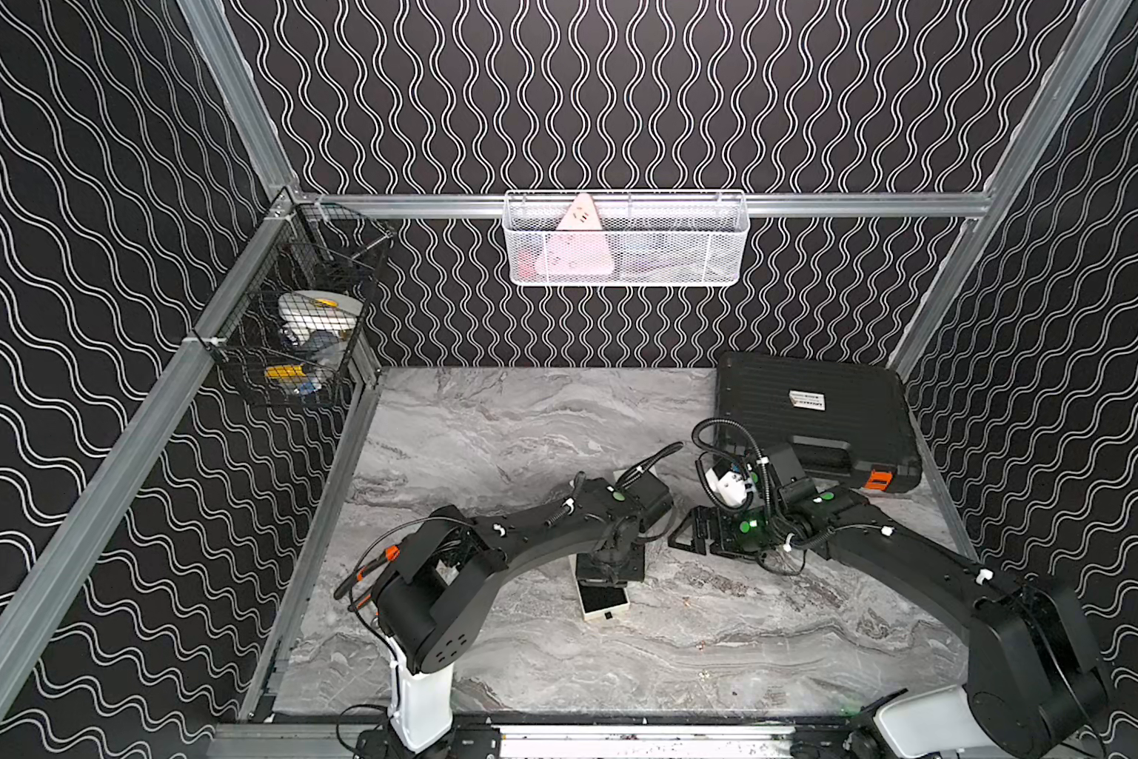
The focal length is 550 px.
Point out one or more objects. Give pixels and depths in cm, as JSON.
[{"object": "pink triangular card", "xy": [579, 246], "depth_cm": 87.9}, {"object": "black plastic tool case", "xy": [859, 422], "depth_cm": 105.1}, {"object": "black wire corner basket", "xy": [319, 349], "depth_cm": 86.3}]
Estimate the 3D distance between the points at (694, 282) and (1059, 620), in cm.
66.7
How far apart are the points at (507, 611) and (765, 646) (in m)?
0.413
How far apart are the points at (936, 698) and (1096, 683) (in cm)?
14.3
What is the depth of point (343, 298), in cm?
91.9
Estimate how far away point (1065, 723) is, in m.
0.436
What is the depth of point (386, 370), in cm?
124.0
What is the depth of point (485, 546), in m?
0.510
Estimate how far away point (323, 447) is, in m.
1.085
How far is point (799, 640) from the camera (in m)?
0.867
